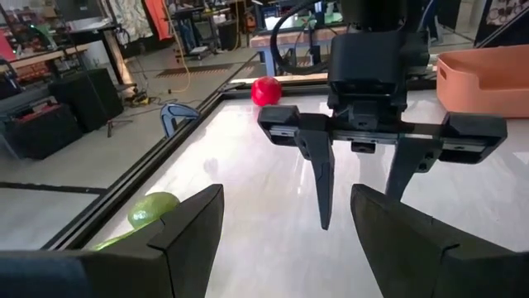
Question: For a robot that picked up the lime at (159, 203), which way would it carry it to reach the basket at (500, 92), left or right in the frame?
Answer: Right.

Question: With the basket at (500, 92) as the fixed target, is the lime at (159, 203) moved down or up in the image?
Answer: Up.

